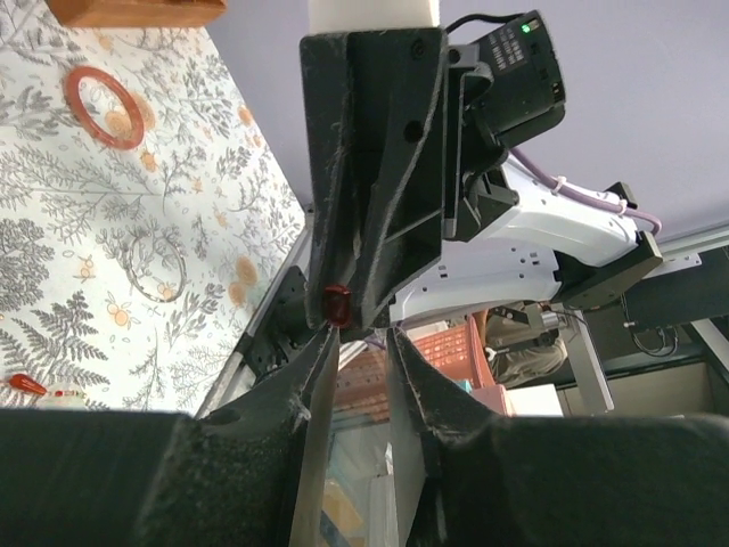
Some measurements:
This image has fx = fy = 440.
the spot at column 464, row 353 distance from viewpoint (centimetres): 86.3
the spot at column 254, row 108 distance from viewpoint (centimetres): 72.0
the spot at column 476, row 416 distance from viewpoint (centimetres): 7.6
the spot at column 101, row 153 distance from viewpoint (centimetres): 37.8
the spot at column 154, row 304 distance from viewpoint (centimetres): 38.4
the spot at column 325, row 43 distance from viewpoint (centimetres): 18.3
